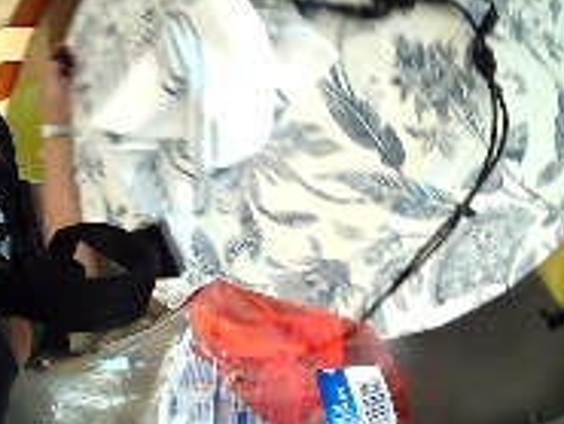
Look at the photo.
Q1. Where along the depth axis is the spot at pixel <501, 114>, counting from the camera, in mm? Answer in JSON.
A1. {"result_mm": 130}

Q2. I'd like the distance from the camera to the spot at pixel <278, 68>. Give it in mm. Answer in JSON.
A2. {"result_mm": 179}

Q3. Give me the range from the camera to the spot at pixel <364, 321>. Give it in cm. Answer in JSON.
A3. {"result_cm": 21.2}

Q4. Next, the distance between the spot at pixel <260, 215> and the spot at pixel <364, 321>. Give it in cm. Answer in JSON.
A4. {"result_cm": 15.3}

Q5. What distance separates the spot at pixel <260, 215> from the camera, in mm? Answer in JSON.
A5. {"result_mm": 216}

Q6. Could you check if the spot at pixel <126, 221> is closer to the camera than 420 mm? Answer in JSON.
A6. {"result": true}

